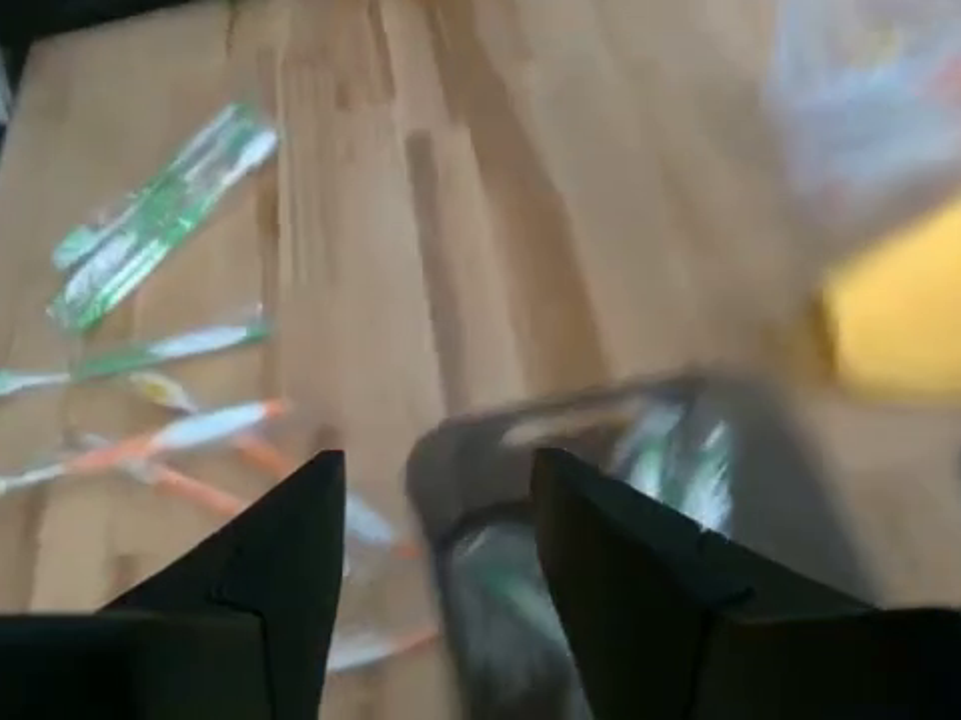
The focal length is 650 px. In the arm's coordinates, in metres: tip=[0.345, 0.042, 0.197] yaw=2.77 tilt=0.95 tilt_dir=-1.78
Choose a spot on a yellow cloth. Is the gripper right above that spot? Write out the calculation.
Yellow cloth: pixel (919, 299)
Going straight down, the gripper lands at: (513, 654)
Offset right in the picture ≈ 0.200 m
Offset up in the picture ≈ 0.141 m
Picture right, in the arm's axes = (cos(yaw), sin(yaw)) = (cos(2.77), sin(2.77)) = (-0.932, 0.363)
Picture up, in the arm's axes = (-sin(yaw), cos(yaw)) = (-0.363, -0.932)
Move = offset right * picture right + offset up * picture up = 0.200 * (-0.932, 0.363) + 0.141 * (-0.363, -0.932) = (-0.238, -0.059) m
Target = tip + move = (0.345, 0.042) + (-0.238, -0.059) = (0.107, -0.017) m
Distance to move = sqrt((-0.238)^2 + (-0.059)^2) = 0.245 m
Lined up (within 0.02 m)? 0.245 >= 0.02, so no
